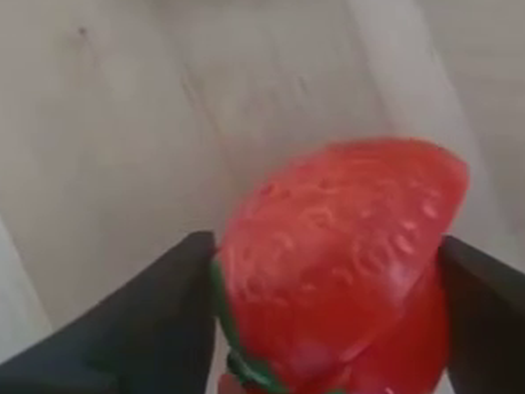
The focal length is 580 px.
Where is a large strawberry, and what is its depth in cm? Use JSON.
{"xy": [332, 299], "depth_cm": 8.3}
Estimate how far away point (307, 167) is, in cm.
9.5
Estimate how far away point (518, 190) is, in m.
0.108
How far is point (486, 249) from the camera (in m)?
0.109
